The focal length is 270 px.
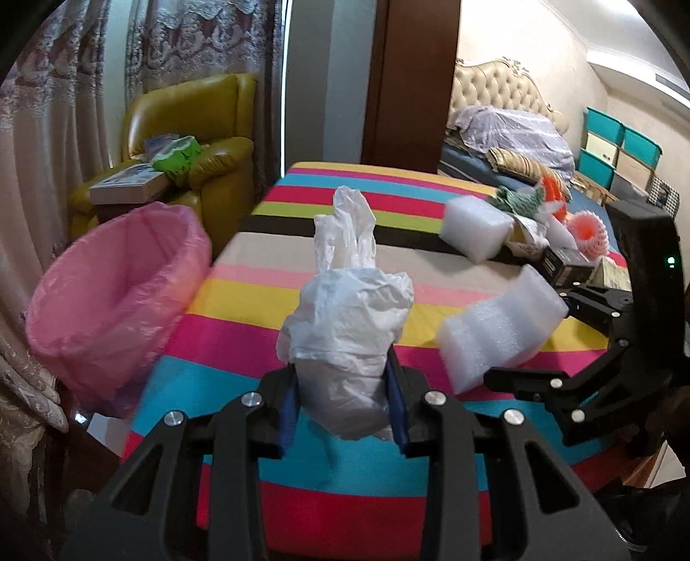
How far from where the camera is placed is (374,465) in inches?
4.74

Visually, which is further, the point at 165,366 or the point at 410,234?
the point at 410,234

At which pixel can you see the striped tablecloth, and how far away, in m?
[259,276], 0.234 m

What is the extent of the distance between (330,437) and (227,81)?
64.59 inches

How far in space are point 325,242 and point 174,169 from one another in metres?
1.097

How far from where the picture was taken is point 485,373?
14.2cm

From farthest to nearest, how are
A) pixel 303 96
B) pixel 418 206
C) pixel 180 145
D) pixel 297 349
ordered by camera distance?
1. pixel 303 96
2. pixel 180 145
3. pixel 418 206
4. pixel 297 349

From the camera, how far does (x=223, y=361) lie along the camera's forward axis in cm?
16.5

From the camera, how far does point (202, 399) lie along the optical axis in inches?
5.53

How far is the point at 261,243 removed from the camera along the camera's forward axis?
0.907 ft

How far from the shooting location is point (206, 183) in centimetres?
83.7

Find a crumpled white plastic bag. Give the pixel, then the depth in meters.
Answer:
[349, 319], 0.099 meters

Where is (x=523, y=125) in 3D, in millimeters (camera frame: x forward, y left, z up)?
(1368, -1319, 1162)

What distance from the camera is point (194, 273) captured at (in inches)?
8.04

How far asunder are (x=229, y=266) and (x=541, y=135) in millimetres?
2265

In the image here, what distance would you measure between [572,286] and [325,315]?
0.343m

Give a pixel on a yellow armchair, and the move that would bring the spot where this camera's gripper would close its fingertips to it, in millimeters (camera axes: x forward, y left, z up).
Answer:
(223, 159), offset (679, 436, 476)

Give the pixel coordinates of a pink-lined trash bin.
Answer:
(112,298)

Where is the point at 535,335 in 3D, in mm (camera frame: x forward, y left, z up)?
(139, -125, -34)

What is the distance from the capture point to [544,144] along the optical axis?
1.394 metres

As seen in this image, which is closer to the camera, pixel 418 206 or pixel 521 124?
pixel 418 206
